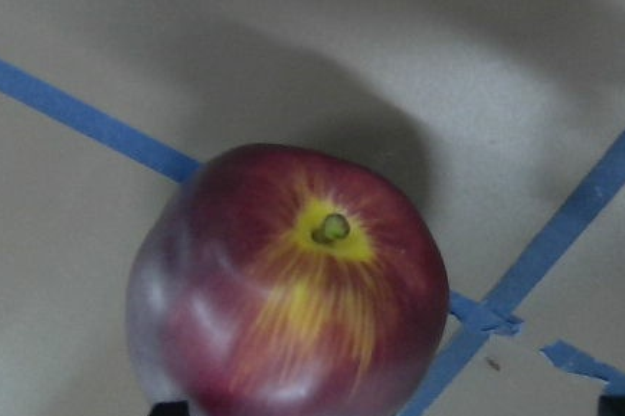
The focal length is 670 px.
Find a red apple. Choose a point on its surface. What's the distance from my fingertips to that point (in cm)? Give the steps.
Where the fingertips would meet: at (389, 413), depth ≈ 16.0 cm
Red apple: at (290, 287), depth ≈ 13.1 cm
Forward = object depth - fingertip depth = 13.1 - 16.0 = -2.9 cm
Right of the fingertips ≈ -2.2 cm
Down from the fingertips ≈ -3.5 cm
Straight-line distance = √(forward² + right² + down²) = √((-2.9)² + (-2.2)² + (-3.5)²) = 5.0 cm
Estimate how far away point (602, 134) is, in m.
0.175
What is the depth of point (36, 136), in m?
0.202
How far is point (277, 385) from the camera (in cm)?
13.4
